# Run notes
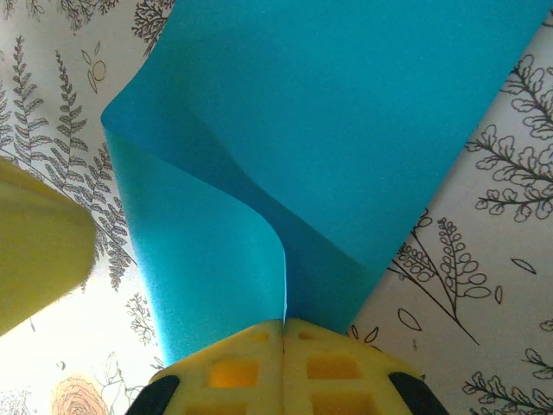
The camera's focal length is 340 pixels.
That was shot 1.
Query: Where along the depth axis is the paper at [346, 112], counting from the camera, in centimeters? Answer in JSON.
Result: {"estimate_cm": 8.5}
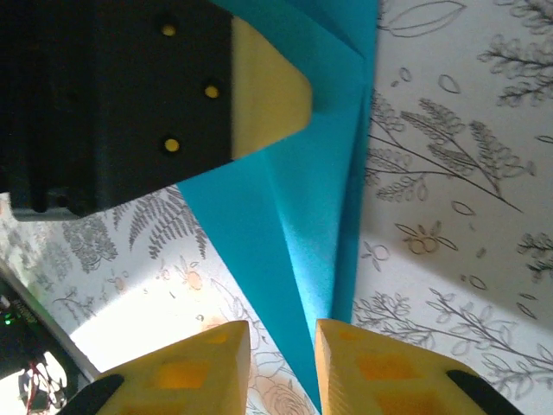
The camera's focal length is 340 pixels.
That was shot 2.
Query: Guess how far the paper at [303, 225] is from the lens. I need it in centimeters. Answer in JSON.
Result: {"estimate_cm": 13.3}
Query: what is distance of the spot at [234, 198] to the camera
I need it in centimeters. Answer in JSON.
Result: {"estimate_cm": 14.9}
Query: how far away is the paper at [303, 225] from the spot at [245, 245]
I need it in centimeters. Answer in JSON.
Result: {"estimate_cm": 3.3}
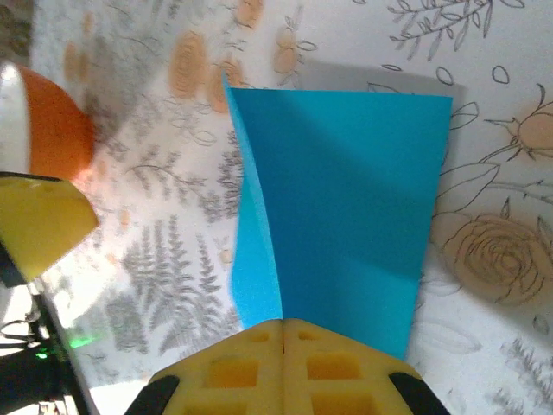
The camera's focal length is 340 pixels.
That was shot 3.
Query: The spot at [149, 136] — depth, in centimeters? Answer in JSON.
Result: {"estimate_cm": 23.5}
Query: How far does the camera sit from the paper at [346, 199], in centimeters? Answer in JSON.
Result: {"estimate_cm": 11.7}
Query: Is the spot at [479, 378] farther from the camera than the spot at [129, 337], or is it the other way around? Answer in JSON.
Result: {"estimate": "spot at [129, 337]"}
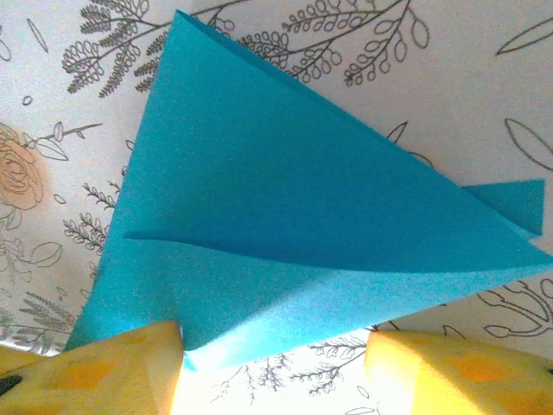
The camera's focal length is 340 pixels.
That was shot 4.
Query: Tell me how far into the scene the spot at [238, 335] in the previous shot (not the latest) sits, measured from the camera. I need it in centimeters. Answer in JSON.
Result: {"estimate_cm": 8.0}
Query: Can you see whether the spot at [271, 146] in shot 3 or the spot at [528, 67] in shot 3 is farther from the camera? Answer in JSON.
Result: {"estimate": "spot at [271, 146] in shot 3"}
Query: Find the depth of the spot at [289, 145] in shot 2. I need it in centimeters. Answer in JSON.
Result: {"estimate_cm": 13.0}
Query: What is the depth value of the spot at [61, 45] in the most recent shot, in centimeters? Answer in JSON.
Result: {"estimate_cm": 8.4}
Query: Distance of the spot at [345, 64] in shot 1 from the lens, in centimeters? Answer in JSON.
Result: {"estimate_cm": 8.5}
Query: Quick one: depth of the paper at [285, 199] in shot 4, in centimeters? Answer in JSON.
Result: {"estimate_cm": 7.4}
